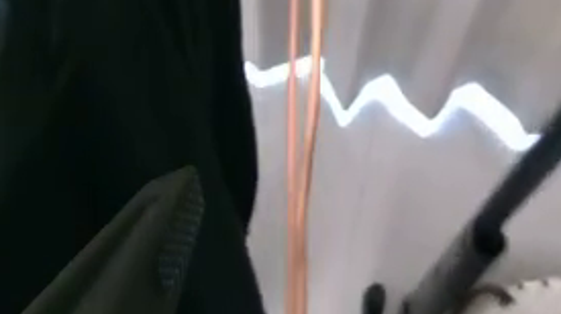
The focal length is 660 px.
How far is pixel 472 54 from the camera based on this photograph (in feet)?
3.790

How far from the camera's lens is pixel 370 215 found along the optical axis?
1.209 m

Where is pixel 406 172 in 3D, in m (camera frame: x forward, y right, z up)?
(1.241, 0.244, -0.029)

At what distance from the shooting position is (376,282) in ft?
3.712

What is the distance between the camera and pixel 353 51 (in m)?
1.224

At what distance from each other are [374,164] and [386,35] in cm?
24.4

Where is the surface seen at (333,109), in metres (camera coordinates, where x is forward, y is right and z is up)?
(1.307, 0.110, 0.093)

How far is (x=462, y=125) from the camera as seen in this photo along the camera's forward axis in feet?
4.181

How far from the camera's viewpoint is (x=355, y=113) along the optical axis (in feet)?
4.249

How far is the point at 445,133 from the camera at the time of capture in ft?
4.165

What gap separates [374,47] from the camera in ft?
3.930

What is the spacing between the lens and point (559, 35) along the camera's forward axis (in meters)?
1.057

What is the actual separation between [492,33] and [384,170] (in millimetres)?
323

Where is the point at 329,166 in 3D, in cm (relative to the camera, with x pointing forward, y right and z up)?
(125.7, 9.8, -1.8)
